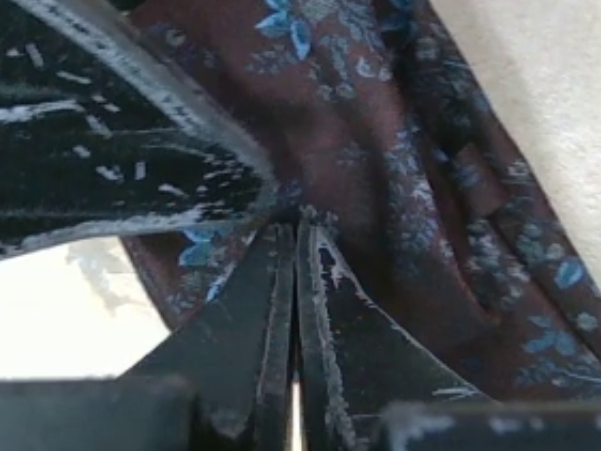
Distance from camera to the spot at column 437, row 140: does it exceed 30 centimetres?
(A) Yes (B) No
(B)
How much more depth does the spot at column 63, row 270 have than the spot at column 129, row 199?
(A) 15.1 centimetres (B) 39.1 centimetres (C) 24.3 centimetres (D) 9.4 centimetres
(D)
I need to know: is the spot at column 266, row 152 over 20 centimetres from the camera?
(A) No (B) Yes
(A)
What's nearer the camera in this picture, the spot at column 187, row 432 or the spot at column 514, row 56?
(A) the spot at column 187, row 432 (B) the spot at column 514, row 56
(A)
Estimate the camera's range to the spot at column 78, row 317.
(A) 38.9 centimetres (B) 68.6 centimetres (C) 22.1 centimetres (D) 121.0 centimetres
(C)
